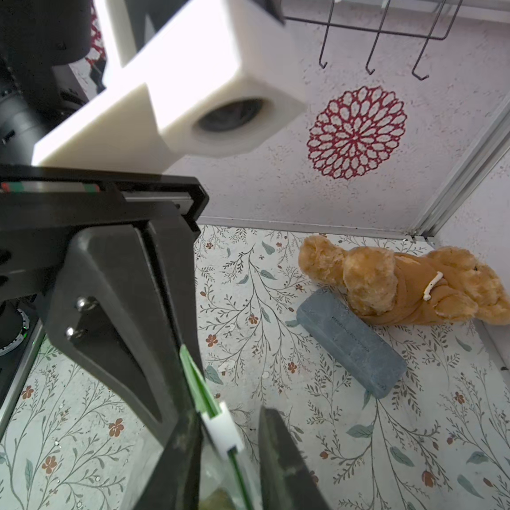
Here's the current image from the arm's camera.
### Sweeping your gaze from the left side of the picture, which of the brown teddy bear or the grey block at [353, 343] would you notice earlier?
the grey block

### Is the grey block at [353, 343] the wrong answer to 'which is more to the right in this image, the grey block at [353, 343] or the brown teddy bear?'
yes

